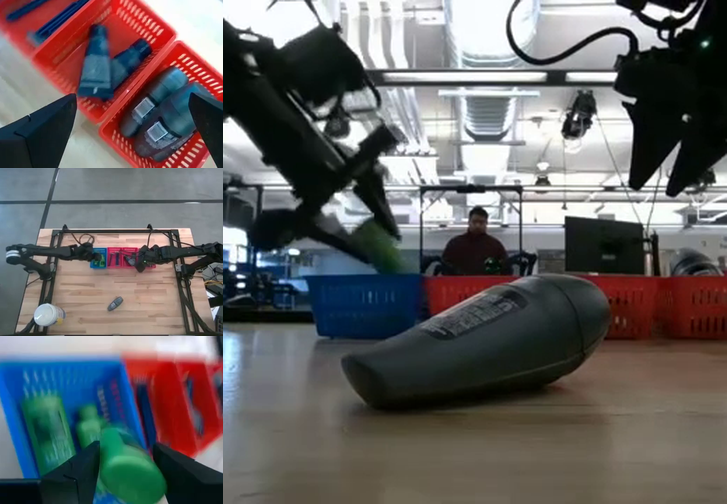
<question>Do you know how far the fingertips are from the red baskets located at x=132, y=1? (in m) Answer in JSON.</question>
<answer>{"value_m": 0.167}</answer>
